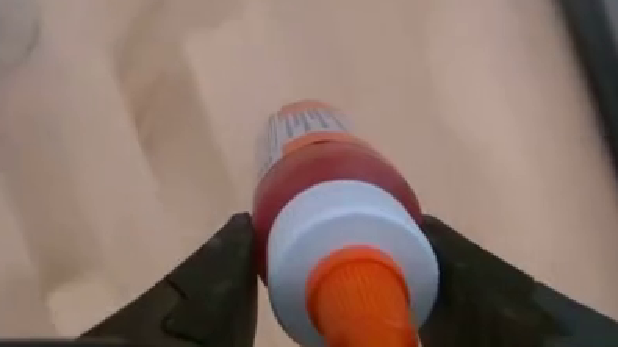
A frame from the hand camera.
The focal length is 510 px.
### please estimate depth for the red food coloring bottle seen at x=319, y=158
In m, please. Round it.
About 0.10 m.

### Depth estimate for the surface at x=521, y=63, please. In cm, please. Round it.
About 34 cm.

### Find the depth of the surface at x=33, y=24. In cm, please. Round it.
About 31 cm.

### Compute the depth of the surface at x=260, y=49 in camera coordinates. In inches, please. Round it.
About 13 in.

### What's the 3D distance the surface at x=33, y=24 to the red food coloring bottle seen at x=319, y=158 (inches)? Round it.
About 11 in.

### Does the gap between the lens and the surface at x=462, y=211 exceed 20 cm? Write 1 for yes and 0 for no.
1

